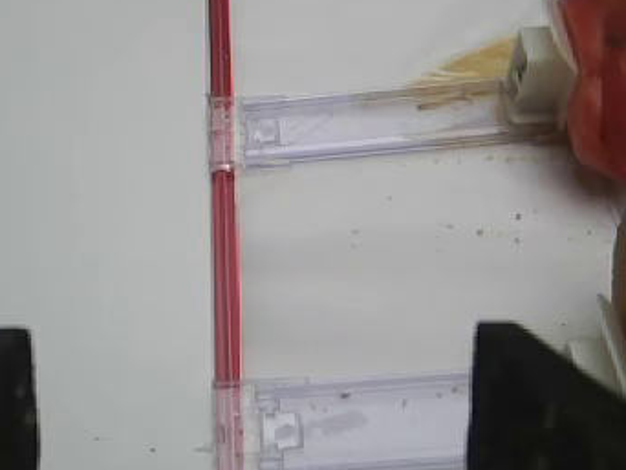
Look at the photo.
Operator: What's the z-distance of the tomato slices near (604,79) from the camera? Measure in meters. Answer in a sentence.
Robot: It's 0.350 m away.
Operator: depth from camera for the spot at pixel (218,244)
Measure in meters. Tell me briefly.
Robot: 0.379 m or so.
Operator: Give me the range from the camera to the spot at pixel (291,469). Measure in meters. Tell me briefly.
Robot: Roughly 0.331 m.
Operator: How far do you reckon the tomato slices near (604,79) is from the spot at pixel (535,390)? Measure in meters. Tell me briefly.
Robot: Best guess: 0.277 m.
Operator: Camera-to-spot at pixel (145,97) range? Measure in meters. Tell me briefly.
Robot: 0.422 m or so.
